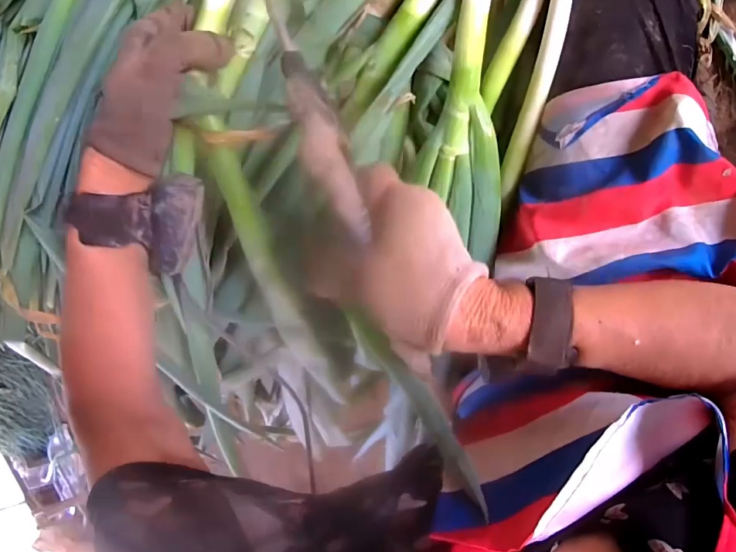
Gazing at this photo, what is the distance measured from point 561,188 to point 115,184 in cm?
32.5

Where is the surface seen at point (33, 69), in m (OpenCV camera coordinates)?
(-0.308, -0.175, 0.323)

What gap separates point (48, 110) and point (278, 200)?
0.726 feet

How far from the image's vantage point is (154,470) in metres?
0.25

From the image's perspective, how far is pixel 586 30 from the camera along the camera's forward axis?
30.7 centimetres

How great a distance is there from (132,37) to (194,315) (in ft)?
0.77

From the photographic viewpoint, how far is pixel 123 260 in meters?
0.30

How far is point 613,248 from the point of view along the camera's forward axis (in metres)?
0.32

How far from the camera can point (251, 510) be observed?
252mm

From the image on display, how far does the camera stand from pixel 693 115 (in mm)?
288

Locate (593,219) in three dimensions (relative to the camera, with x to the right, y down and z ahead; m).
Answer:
(0.172, -0.038, 0.332)

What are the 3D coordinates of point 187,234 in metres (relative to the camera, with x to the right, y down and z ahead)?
(-0.126, -0.027, 0.314)

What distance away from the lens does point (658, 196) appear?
30.7 cm

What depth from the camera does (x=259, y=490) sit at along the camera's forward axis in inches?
10.67

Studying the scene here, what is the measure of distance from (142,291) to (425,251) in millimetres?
214

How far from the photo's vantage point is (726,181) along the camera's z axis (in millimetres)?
289
